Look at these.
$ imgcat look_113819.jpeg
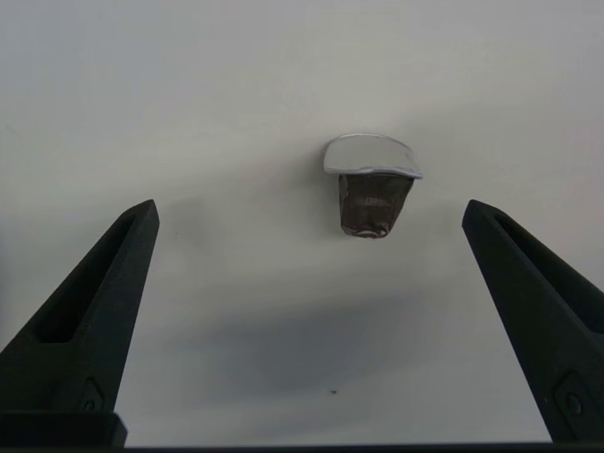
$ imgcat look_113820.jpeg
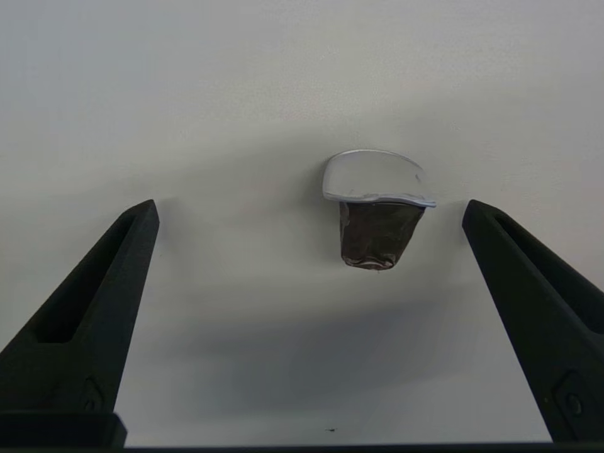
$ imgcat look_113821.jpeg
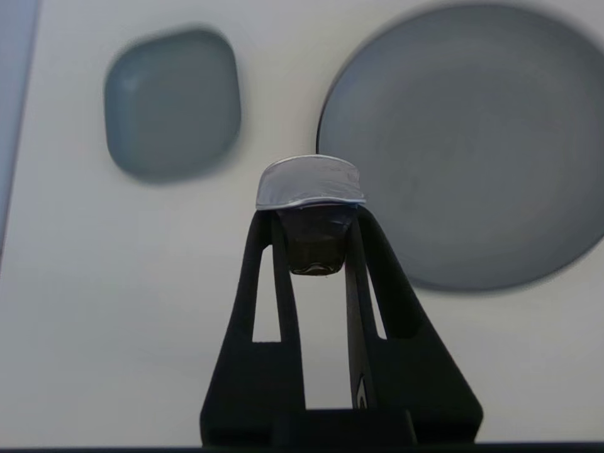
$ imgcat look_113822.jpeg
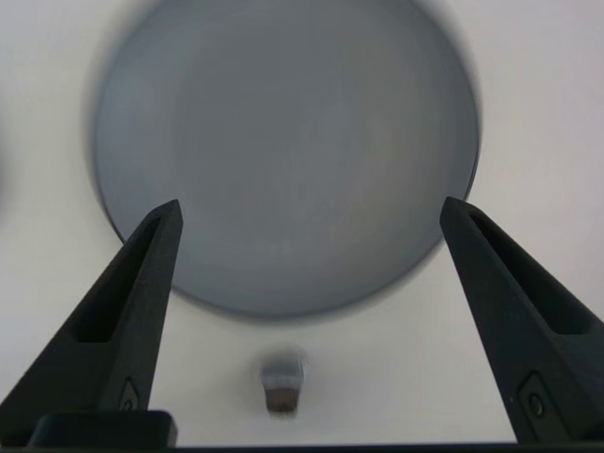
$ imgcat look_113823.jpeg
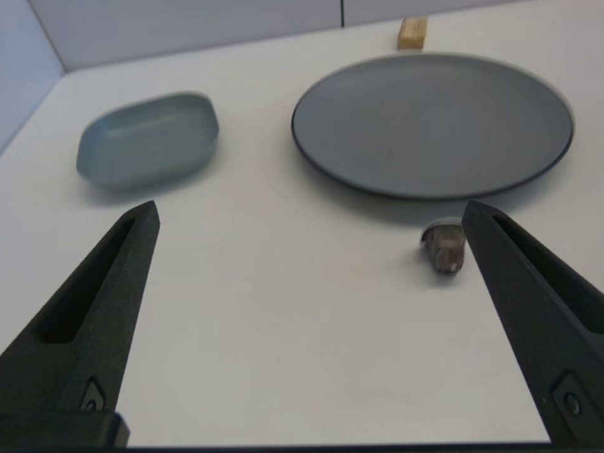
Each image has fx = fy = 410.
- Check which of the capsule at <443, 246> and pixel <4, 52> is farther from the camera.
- pixel <4, 52>
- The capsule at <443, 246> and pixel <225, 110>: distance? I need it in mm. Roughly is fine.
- approximately 290 mm
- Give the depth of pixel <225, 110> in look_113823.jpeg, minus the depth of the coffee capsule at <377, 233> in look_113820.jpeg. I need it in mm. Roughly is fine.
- 330 mm
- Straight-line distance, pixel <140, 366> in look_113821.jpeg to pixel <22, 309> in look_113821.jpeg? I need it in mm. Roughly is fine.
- approximately 141 mm
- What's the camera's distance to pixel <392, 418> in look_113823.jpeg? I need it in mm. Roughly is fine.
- approximately 203 mm
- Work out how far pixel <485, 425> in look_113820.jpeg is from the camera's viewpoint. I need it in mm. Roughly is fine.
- approximately 144 mm
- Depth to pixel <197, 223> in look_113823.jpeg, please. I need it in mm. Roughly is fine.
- approximately 318 mm
